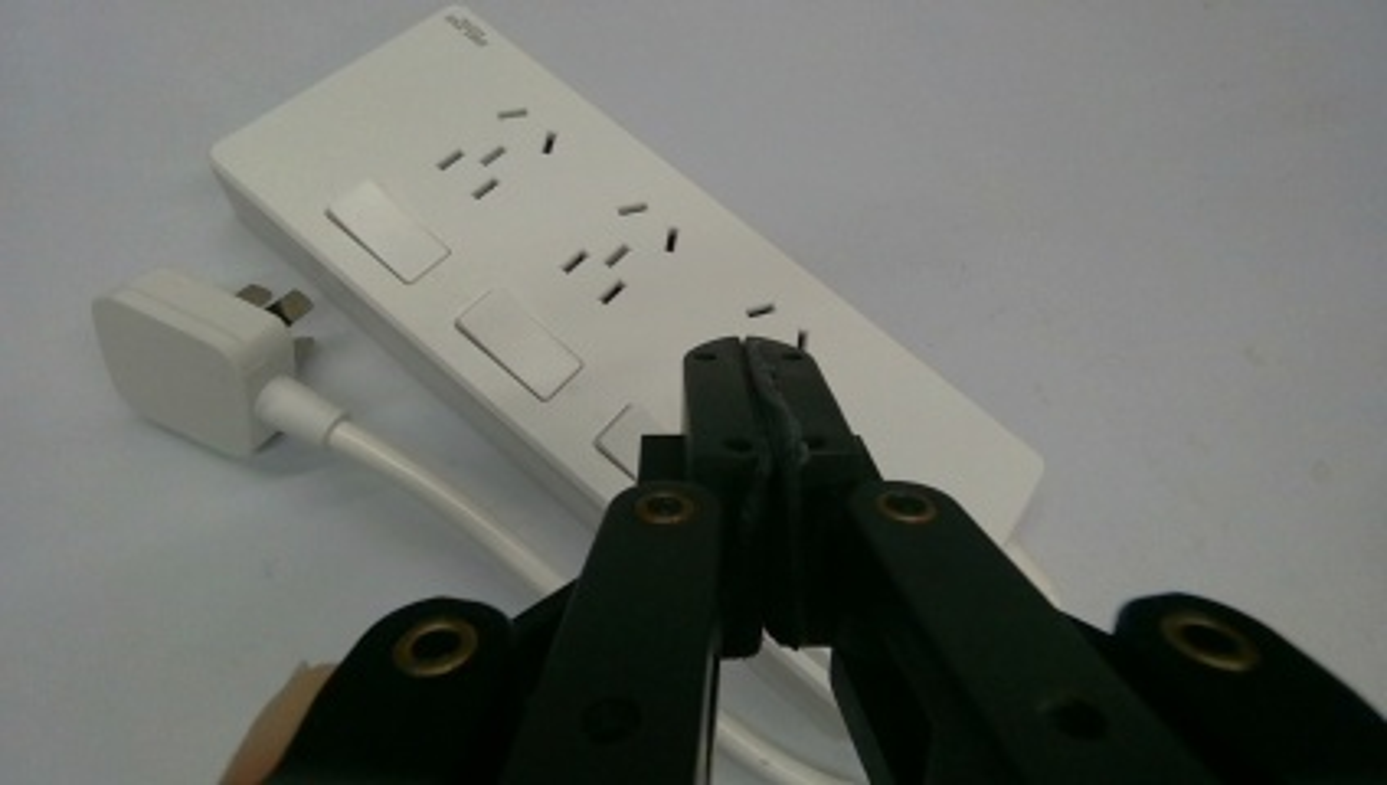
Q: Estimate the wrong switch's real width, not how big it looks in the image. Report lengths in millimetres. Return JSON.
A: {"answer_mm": 13}
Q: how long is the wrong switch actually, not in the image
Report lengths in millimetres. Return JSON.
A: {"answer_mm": 29}
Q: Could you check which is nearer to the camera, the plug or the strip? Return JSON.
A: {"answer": "plug"}
